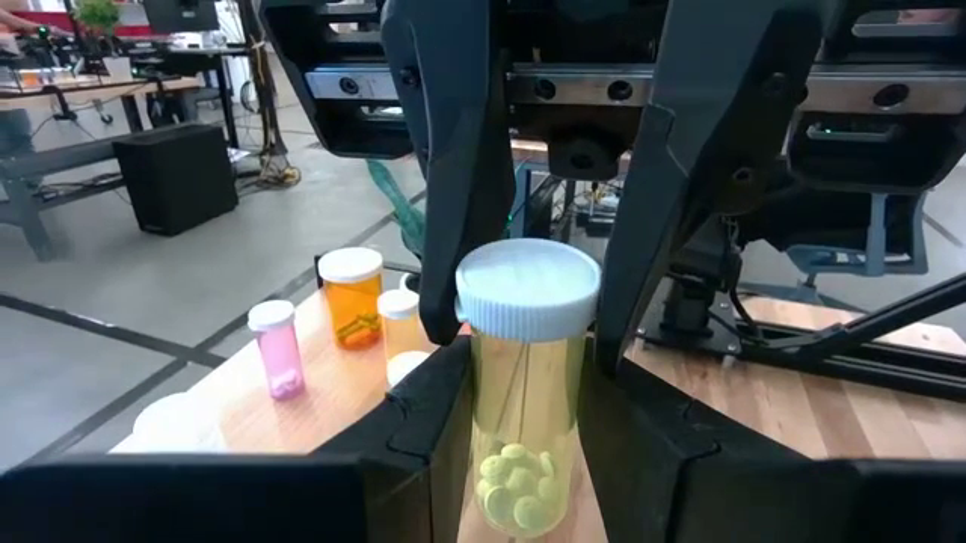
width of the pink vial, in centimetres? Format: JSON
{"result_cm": 2.2}

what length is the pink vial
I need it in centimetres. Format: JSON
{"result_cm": 6.5}

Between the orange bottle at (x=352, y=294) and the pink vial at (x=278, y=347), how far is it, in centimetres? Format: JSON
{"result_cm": 6.7}

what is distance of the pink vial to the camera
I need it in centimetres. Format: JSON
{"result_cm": 30.7}

